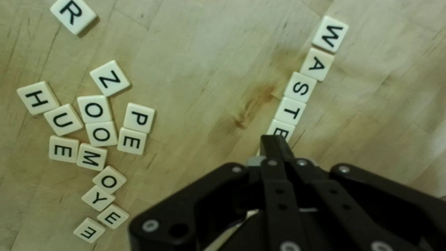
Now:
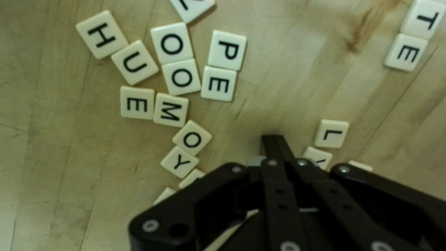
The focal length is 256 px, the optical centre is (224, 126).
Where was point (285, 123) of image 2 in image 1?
[189, 174]
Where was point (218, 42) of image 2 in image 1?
[131, 112]
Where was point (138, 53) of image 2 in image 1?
[66, 113]
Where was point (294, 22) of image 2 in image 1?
[193, 103]
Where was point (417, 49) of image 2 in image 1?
[287, 131]
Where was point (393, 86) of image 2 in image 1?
hidden
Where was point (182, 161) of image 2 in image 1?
[99, 197]
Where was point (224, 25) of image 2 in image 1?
[138, 100]
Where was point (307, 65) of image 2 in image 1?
[205, 133]
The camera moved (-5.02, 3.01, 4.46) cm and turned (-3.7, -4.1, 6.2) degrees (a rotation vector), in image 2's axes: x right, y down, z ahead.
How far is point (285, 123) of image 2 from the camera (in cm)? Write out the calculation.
Same point in image 1: (189, 174)
Lens distortion: small
With the camera's turn undone = (189, 174) rotated by (3.7, 4.1, -6.2) degrees = (212, 159)
Parallax in x = 212 − 285 = -73 px
Pixels from centre = 212 − 224 = -12 px
Depth = (focal length × move right − pixels from centre × move ahead) / parallax = (256 × (-5.02) − (-12) × 4.46) / (-73) = (-1285.12 − (-53.52)) / (-73) = -1231.6 / (-73) = 16.9 cm
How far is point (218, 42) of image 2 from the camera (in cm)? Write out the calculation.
Same point in image 1: (131, 112)
Lens distortion: small
With the camera's turn undone = (131, 112) rotated by (3.7, 4.1, -6.2) degrees = (149, 105)
Parallax in x = 149 − 218 = -69 px
Pixels from centre = 149 − 224 = -75 px
Depth = (focal length × move right − pixels from centre × move ahead) / parallax = (256 × (-5.02) − (-75) × 4.46) / (-69) = (-1285.12 − (-334.5)) / (-69) = -950.62 / (-69) = 13.8 cm
